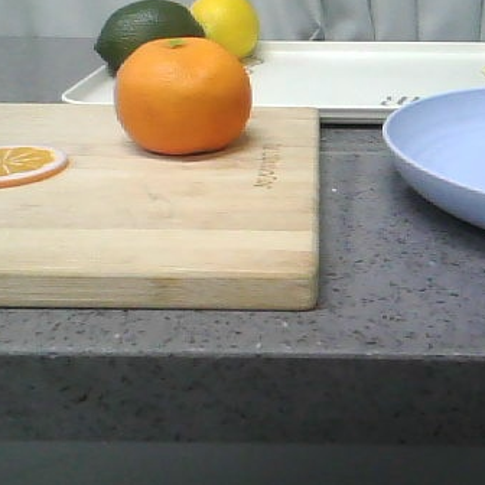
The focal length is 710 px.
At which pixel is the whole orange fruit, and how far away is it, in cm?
(175, 97), 35.5 cm
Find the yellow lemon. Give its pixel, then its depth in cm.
(227, 19), 64.1 cm
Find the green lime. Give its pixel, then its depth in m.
(133, 25), 0.586 m
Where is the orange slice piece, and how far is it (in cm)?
(18, 165), 36.3 cm
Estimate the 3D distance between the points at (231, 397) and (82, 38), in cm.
69.9
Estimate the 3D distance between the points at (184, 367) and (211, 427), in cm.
2.7
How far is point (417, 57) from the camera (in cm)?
71.6
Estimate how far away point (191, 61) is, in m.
0.365
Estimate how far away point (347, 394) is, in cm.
24.8
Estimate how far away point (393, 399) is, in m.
0.249
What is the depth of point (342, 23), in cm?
82.4
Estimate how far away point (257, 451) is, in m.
0.283
